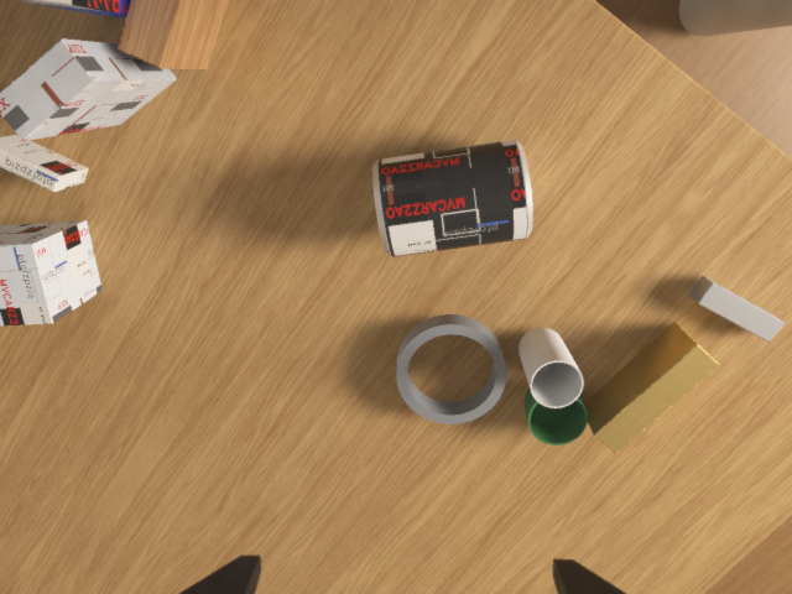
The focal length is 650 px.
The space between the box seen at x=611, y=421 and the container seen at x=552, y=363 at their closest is 4.6 centimetres.
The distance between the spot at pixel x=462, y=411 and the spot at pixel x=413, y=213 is 19.9 centimetres.
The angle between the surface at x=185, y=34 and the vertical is 0°.
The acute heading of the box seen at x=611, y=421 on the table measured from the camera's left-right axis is 49°.
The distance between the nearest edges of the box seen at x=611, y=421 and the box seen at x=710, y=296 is 2.5 centimetres.
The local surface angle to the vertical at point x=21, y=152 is 1°.
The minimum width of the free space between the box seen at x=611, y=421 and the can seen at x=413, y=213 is 15.7 centimetres.
